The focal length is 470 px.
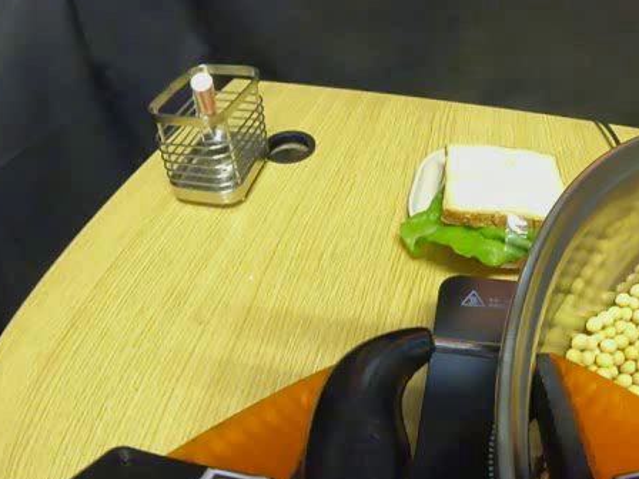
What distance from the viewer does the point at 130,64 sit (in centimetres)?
67.8

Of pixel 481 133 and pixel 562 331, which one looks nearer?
pixel 562 331

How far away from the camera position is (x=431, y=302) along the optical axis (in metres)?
0.329

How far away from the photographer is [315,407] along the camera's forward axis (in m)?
0.118

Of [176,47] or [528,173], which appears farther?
[176,47]

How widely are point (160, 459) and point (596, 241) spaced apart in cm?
16.3

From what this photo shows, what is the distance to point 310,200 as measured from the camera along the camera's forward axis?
42.4cm

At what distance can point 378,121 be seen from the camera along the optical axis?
523 millimetres

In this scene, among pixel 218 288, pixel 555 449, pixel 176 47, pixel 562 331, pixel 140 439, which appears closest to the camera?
pixel 555 449

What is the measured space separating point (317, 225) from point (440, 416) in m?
0.229

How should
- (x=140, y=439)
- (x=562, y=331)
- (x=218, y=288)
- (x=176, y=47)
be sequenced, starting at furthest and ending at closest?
(x=176, y=47) → (x=218, y=288) → (x=140, y=439) → (x=562, y=331)

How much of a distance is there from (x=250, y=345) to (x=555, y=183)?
28.9 cm

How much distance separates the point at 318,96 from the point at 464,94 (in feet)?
0.654

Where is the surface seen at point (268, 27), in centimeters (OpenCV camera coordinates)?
(-8.6, -32.9, 57.8)

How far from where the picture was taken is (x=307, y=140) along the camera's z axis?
48.8 centimetres

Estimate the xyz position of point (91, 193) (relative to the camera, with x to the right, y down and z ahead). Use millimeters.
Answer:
(-451, -79, 816)

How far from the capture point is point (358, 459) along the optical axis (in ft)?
0.303

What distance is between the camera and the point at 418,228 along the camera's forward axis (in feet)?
1.161

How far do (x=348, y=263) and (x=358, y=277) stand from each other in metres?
0.018

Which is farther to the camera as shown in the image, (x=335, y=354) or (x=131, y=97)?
(x=131, y=97)

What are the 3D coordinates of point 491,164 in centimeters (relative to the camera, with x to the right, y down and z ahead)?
(15.1, -7.3, 37.5)

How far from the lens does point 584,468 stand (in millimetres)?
72

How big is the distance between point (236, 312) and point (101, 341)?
0.112 m
